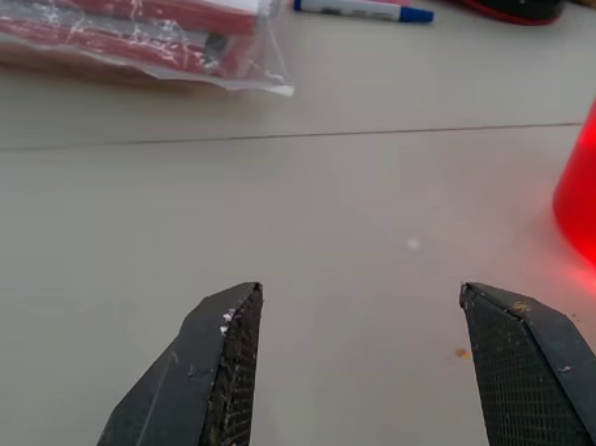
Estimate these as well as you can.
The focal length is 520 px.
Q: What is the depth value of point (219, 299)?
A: Close to 86 mm.
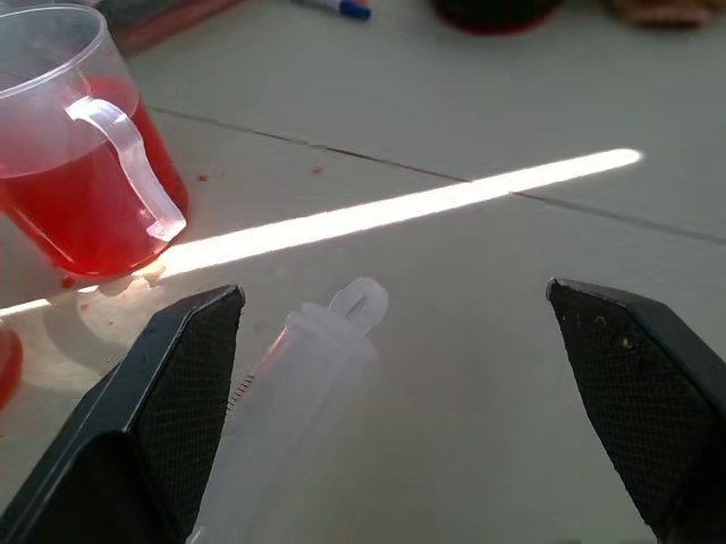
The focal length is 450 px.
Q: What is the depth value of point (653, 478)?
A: Close to 67 mm.
